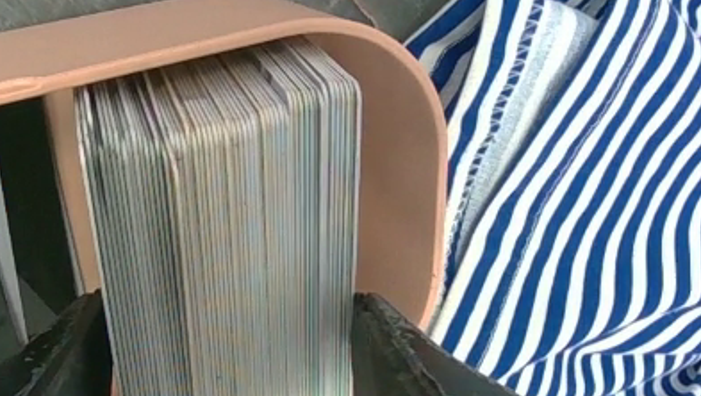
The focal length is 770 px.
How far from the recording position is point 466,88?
18.6 cm

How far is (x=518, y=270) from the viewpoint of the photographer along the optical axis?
21.8 centimetres

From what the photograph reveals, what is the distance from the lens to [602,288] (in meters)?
0.229

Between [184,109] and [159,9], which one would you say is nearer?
[184,109]

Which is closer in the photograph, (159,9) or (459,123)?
(159,9)

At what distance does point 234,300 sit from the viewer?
125 mm

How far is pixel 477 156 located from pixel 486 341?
2.11 inches

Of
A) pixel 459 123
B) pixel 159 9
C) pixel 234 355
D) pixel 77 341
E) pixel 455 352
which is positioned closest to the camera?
pixel 77 341

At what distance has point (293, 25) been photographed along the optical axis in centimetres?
13.7

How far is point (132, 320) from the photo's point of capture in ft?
0.387

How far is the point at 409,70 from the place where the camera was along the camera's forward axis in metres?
0.152

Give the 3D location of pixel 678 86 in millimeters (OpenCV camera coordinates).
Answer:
(86, -30, 221)

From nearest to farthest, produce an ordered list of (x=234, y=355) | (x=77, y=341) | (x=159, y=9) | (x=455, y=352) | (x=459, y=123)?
(x=77, y=341) → (x=234, y=355) → (x=159, y=9) → (x=459, y=123) → (x=455, y=352)

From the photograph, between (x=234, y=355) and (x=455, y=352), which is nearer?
(x=234, y=355)

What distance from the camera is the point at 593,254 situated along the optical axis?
0.754 feet

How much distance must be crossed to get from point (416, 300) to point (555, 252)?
6.5 centimetres

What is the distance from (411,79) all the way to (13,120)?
0.080 m

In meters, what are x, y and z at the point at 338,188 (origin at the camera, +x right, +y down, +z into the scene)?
(-0.002, -0.002, 0.126)

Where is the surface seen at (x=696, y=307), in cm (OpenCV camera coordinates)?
(10.3, 3.4, 24.9)

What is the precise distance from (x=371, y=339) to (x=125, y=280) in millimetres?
39

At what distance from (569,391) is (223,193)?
0.587ft

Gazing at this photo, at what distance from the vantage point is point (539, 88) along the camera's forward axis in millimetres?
199

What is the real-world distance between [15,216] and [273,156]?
7.1cm
